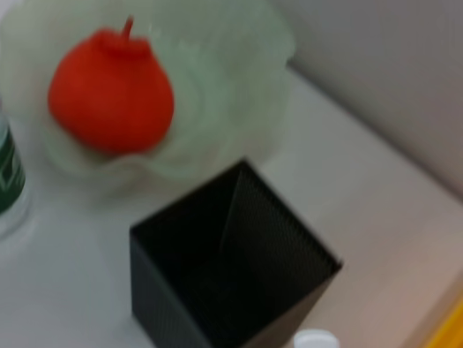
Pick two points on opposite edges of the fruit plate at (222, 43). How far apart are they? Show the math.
Actual size ≈ 20.6 cm
Edges: (0, 50), (288, 87)
Apparent size = sqrt((288 - 0)^2 + (87 - 50)^2) = 290 px
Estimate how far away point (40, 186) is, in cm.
38.1
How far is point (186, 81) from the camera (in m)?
0.441
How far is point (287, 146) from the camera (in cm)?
41.5
